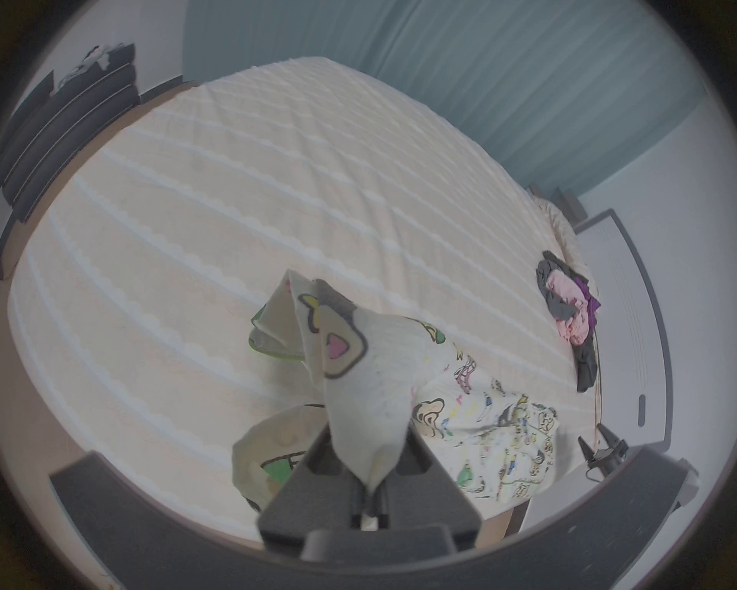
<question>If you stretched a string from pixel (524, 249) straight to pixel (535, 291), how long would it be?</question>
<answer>Roughly 152mm.</answer>
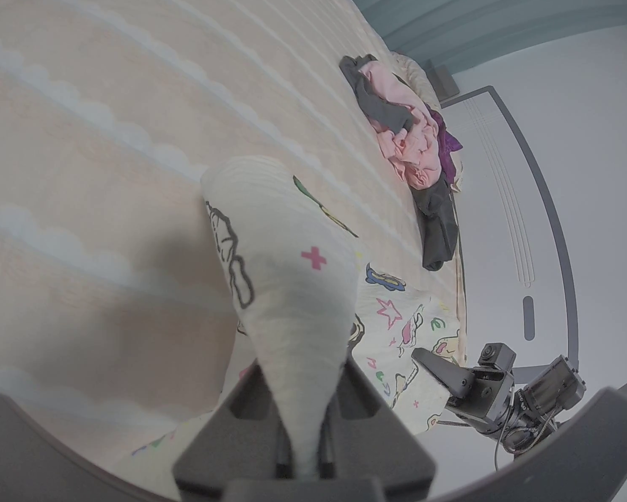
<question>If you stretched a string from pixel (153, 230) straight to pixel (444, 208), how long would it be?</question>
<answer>Roughly 510mm.</answer>
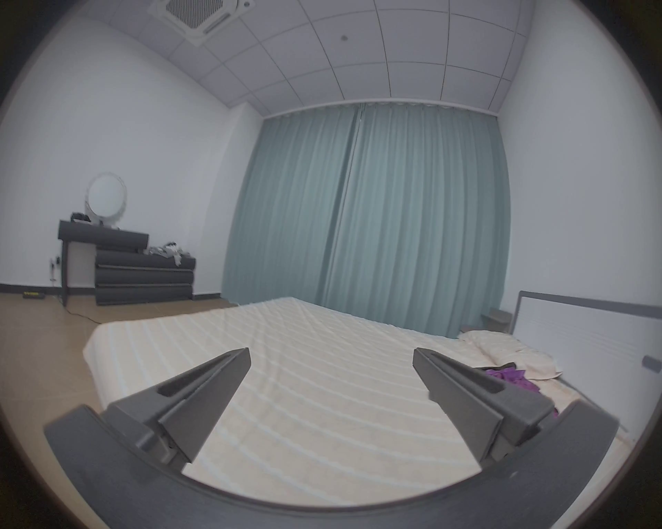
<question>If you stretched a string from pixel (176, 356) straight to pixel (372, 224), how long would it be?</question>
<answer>Roughly 1726mm.</answer>
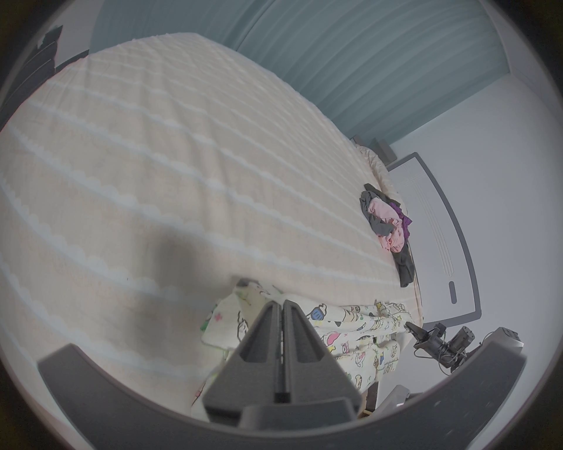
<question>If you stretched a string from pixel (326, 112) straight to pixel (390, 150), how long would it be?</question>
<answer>Roughly 814mm.</answer>
